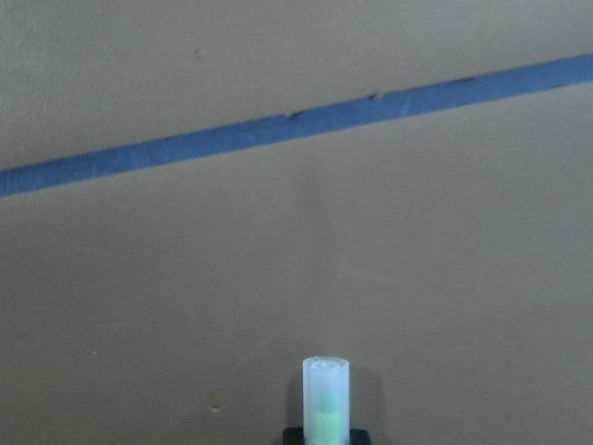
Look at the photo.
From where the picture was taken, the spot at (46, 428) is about 16.5 centimeters away.
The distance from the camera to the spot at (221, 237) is 16.3 centimeters.
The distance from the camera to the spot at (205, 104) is 16.4 centimeters.
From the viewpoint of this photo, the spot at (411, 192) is 15.9 centimeters away.
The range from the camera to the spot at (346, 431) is 14.9 centimeters.
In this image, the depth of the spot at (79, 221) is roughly 16.8 centimeters.
